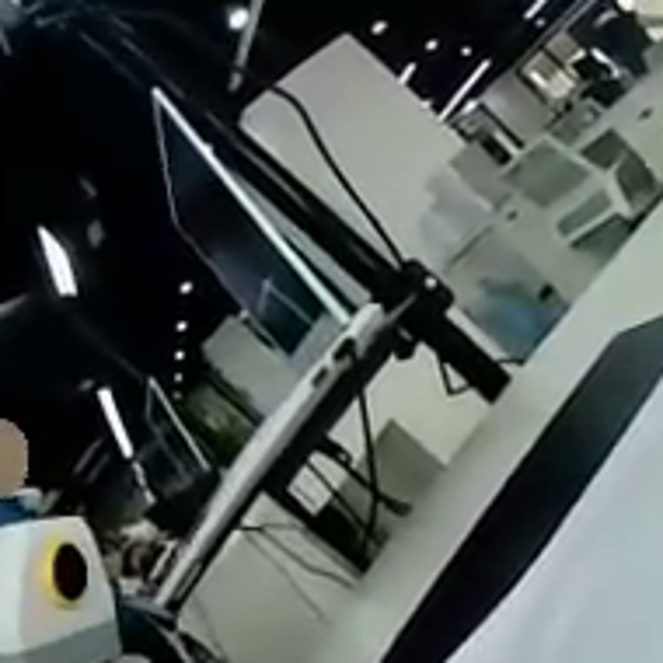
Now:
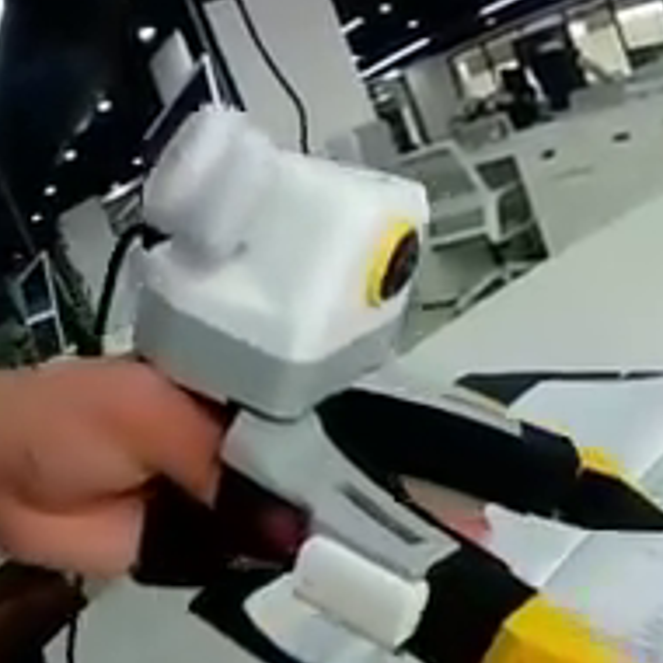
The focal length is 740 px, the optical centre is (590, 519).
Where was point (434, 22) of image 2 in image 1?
[486, 42]
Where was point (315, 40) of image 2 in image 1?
[378, 101]
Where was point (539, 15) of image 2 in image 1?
[582, 0]
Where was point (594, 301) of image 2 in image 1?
out of view
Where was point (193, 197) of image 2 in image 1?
moved
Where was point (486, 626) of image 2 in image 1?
moved
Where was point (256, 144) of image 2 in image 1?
moved
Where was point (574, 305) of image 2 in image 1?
out of view
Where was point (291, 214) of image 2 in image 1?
moved
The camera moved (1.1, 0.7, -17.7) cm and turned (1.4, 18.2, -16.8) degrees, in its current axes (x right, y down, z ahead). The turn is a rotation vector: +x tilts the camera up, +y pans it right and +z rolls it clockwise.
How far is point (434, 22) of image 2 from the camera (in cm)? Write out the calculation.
In image 1: (486, 42)
Lens distortion: too large to triangulate
Depth ≈ 469.2 cm
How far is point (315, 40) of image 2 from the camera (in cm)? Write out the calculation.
In image 1: (378, 101)
Lens distortion: too large to triangulate
Depth ≈ 394.7 cm
